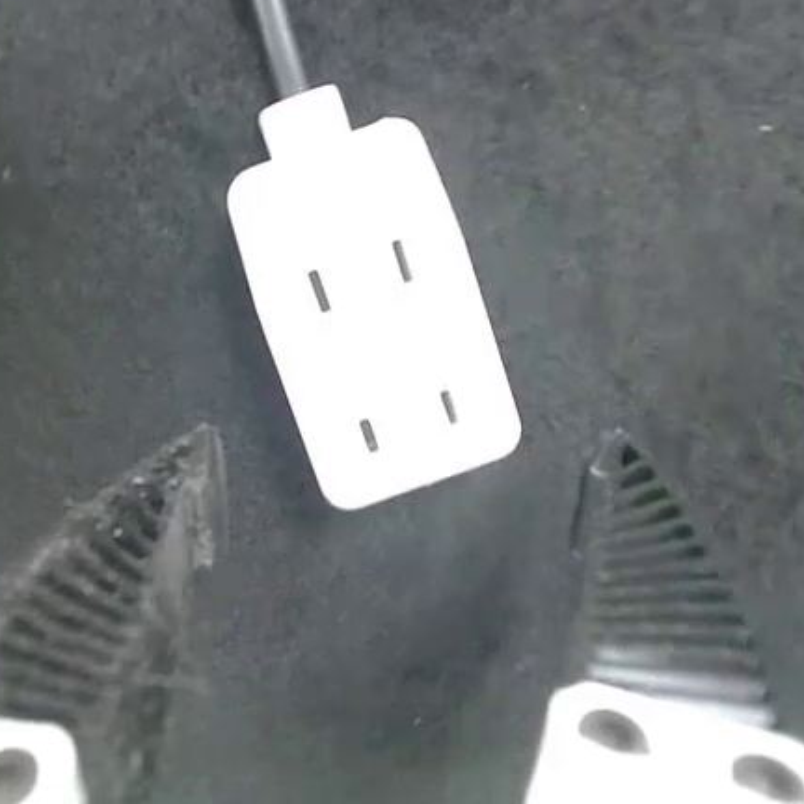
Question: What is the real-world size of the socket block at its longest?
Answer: 5.9 centimetres

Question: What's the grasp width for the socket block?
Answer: 3.1 centimetres

